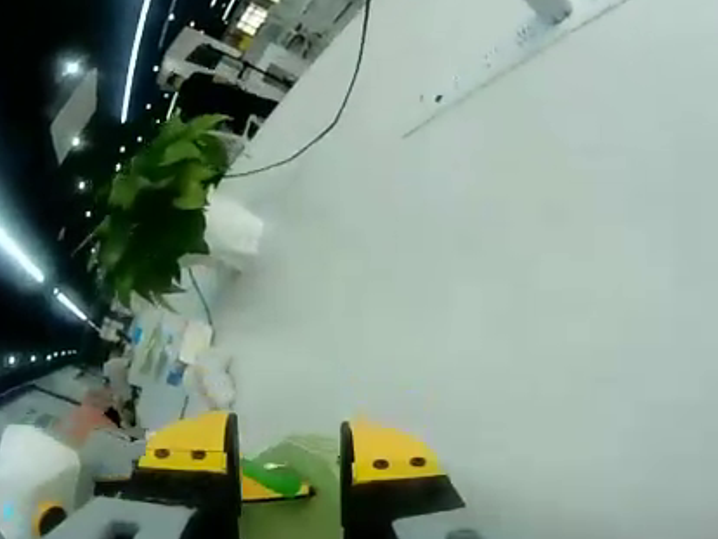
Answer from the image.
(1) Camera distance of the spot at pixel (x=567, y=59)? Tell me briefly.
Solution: About 0.215 m from the camera.
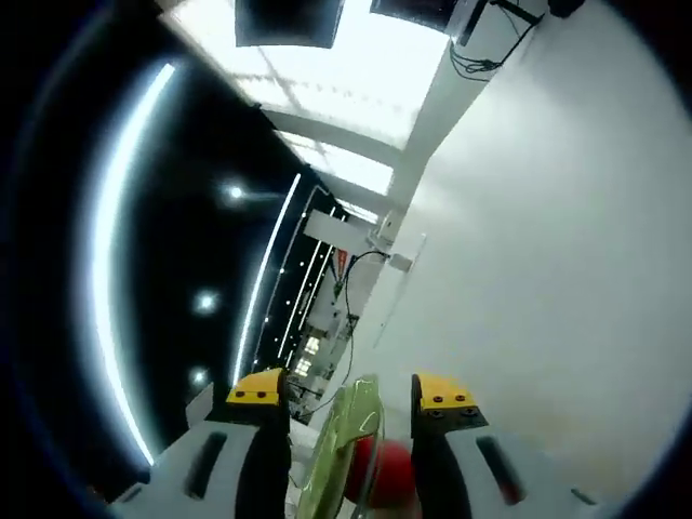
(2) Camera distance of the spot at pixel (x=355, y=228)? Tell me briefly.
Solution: About 5.448 m from the camera.
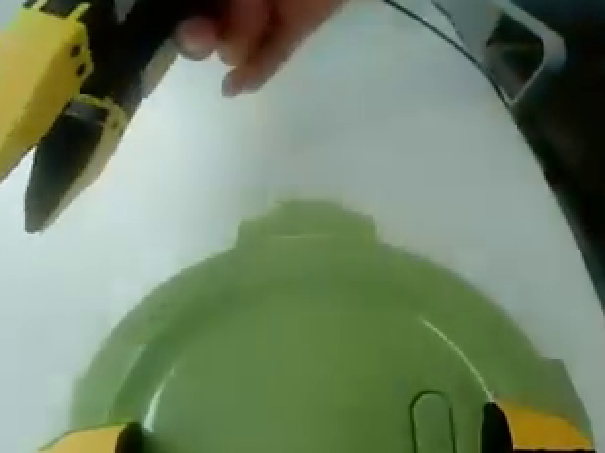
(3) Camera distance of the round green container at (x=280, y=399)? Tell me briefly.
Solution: About 0.115 m from the camera.
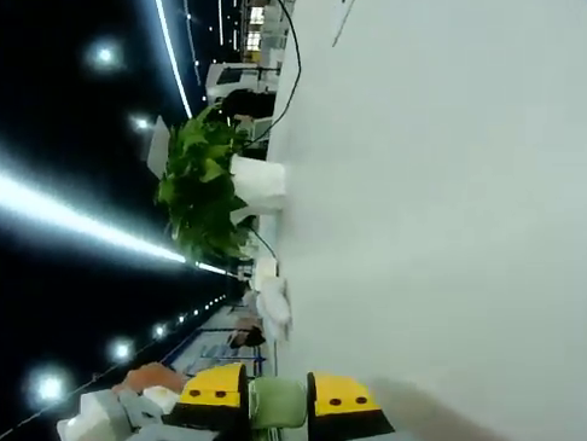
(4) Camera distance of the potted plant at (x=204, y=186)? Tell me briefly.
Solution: About 0.504 m from the camera.
